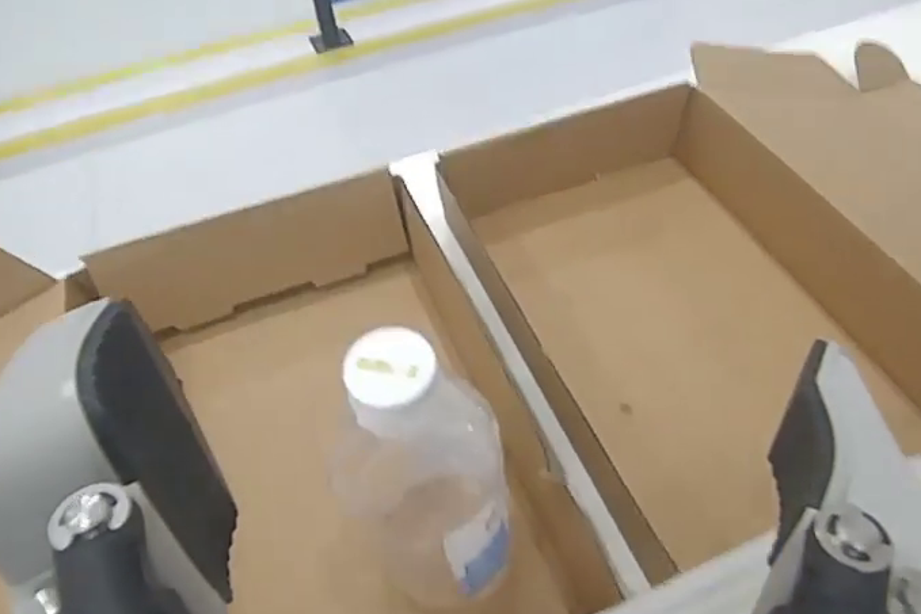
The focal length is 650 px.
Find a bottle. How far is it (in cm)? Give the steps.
Position in the image: (429, 487)
Endpoints: (336, 480), (503, 451)
Span in pixels = sqrt((503 - 336)^2 + (480 - 451)^2) = 169 px
Physical span: about 6.2 cm
Distance from the camera = focal length * physical span / span in pixels = 650 * 6.2 / 169 = 23.8 cm
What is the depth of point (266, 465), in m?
0.38
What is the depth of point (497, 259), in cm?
47.5
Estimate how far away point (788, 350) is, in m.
0.41
